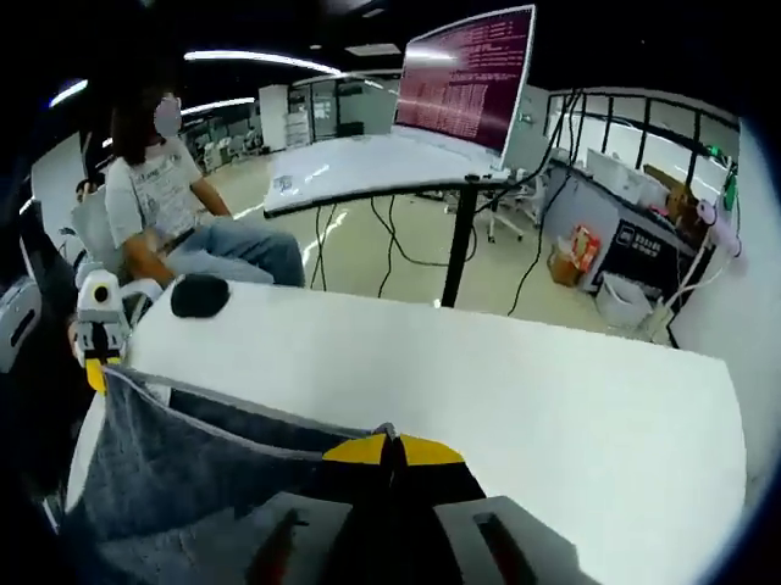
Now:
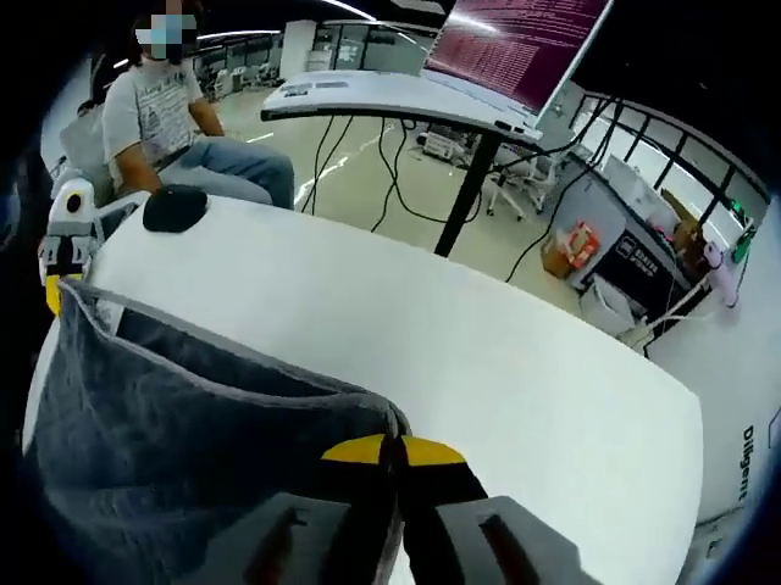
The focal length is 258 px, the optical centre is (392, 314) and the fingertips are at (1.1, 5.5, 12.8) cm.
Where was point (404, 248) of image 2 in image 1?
[407, 307]
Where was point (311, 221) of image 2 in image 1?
[322, 295]
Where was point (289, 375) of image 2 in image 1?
[325, 432]
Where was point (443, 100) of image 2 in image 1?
[416, 163]
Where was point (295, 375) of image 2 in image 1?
[329, 431]
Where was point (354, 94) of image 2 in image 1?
[339, 179]
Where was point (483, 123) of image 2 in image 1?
[455, 180]
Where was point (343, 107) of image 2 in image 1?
[333, 197]
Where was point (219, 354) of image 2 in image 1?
[267, 421]
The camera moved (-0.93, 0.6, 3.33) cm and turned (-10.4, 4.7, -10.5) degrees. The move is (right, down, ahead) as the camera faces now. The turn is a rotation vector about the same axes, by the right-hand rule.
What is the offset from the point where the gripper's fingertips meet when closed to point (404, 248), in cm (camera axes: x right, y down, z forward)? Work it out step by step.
Same point in image 1: (407, 307)
Lens distortion: too large to triangulate
Estimated depth: about 23.3 cm
Right of the camera = (x - centre x) * depth / focal length = (404 - 392) * 23.3 / 258 = 1.1 cm
Down from the camera = (y - centre y) * depth / focal length = (248 - 314) * 23.3 / 258 = -6.0 cm
Offset = (right, down, depth) - fingertips = (1.1, -6.0, 23.3) - (1.1, 5.5, 12.8) = (0.0, -11.5, 10.5) cm
Between the fingers? no
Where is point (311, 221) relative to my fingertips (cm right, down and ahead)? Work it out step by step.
Same point in image 1: (322, 295)
Lens distortion: too large to triangulate
Estimated depth: about 23.0 cm
Right of the camera: about -7.9 cm
Down from the camera: about -9.1 cm
Offset = (right, down, depth) - fingertips = (-7.9, -9.1, 23.0) - (1.1, 5.5, 12.8) = (-9.0, -14.6, 10.2) cm
Between the fingers? no
